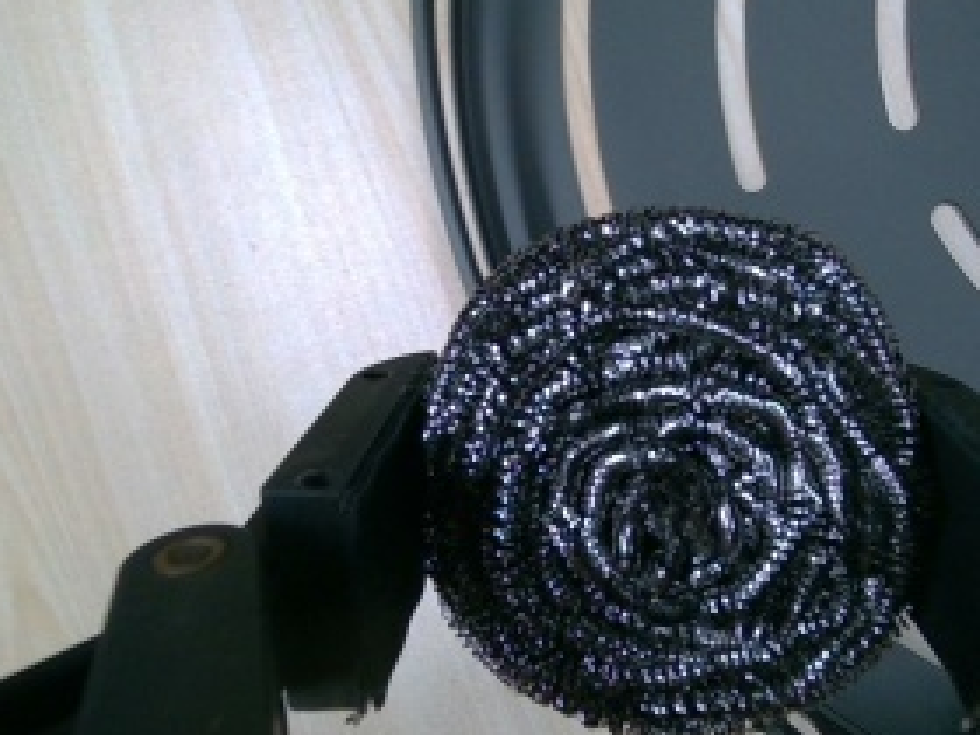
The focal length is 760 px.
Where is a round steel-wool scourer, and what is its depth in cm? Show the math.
Position in the image: (673, 421)
Edges: (433, 482), (915, 469)
Span in the image = √((915 - 433)² + (482 - 469)²) = 482 px
Real span ≈ 5.1 cm
Distance from the camera = focal length · real span / span in the image = 760 · 5.1 / 482 = 8.0 cm
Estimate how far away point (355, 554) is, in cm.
6.8
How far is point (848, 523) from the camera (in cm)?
7.7
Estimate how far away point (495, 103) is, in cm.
20.1
